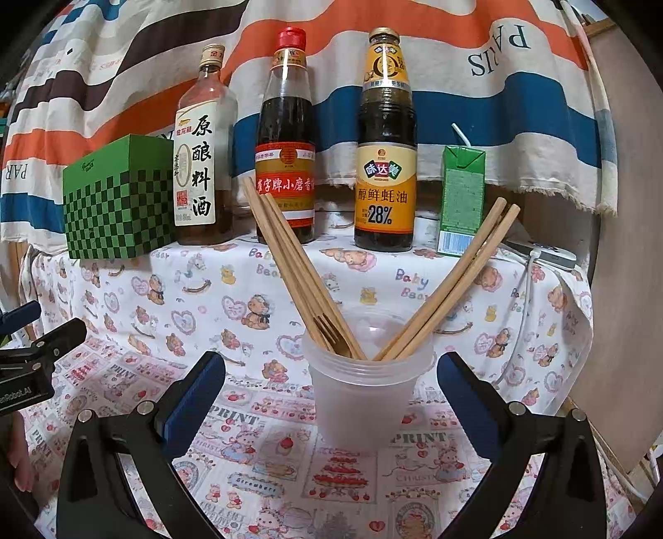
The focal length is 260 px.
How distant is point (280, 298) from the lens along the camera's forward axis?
0.763 feet

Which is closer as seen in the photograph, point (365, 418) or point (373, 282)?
point (365, 418)

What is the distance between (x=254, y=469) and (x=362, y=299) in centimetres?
17.4

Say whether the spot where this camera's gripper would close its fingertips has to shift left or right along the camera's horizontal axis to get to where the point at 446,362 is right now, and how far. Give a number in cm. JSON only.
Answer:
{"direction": "right", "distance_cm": 4.7}

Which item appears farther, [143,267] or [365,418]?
[143,267]

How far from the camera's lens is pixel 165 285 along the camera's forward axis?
0.238 metres

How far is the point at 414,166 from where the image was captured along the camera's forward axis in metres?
0.208

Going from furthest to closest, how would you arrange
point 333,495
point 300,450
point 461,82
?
point 461,82 → point 300,450 → point 333,495

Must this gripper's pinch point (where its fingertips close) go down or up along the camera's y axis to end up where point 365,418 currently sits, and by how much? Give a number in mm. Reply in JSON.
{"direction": "down", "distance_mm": 61}

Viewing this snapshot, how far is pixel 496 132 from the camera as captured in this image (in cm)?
21.0

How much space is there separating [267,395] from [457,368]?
21.2 cm

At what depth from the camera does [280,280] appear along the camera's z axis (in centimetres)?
22.6

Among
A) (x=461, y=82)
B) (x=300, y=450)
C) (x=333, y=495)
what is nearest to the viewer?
(x=333, y=495)

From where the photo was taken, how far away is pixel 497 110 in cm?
19.6

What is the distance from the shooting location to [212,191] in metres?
0.234

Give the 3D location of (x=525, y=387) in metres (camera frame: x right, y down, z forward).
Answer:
(0.265, 0.147, 0.251)

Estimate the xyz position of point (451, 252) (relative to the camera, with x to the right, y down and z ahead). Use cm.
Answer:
(11.5, -2.6, 22.4)

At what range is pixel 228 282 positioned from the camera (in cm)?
23.1

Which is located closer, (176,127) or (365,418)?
(365,418)

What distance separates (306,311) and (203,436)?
152 millimetres

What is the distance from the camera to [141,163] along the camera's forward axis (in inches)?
7.51

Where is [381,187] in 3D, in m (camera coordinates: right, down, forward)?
(0.044, -0.081, 0.210)

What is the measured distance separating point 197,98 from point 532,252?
40.5 cm

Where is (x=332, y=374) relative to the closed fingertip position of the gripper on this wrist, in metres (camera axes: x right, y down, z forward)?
(-0.001, 0.021, 0.019)

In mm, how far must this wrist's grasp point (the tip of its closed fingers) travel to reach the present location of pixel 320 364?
32

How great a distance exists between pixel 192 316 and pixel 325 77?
31.2 cm

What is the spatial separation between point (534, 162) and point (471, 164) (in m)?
0.063
